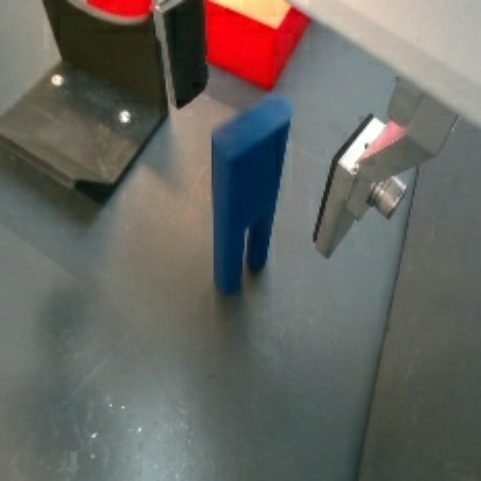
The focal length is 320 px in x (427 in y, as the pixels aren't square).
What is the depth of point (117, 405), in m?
0.182
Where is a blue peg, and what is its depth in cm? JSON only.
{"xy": [249, 152], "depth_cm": 13.9}
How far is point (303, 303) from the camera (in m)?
0.214
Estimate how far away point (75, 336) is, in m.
0.199
